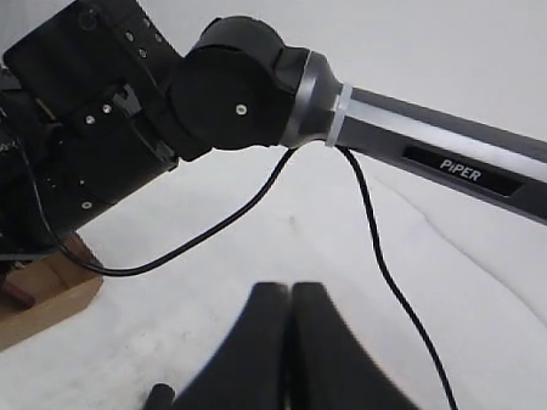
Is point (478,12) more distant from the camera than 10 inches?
yes

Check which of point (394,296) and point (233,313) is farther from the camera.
point (394,296)

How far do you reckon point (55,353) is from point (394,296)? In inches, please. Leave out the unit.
15.3

